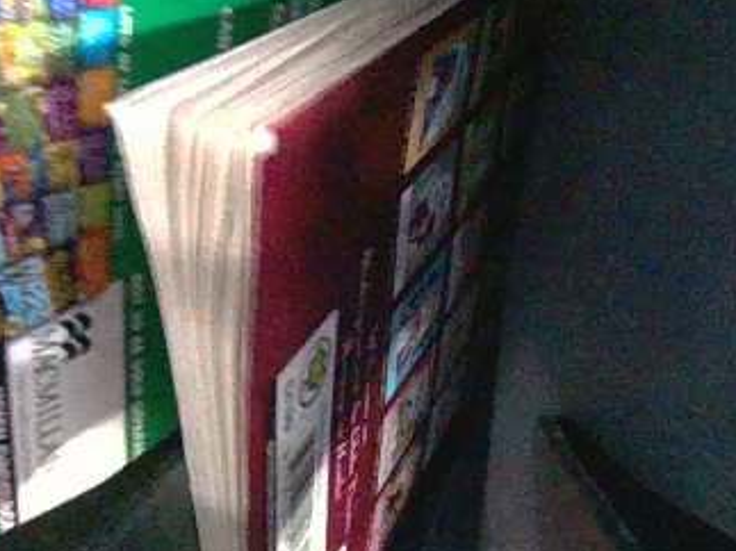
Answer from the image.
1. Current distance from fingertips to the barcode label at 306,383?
About 2.7 cm
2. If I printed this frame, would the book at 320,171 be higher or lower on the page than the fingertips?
Higher
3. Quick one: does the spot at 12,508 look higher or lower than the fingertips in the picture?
Lower
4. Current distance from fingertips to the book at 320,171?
About 5.6 cm
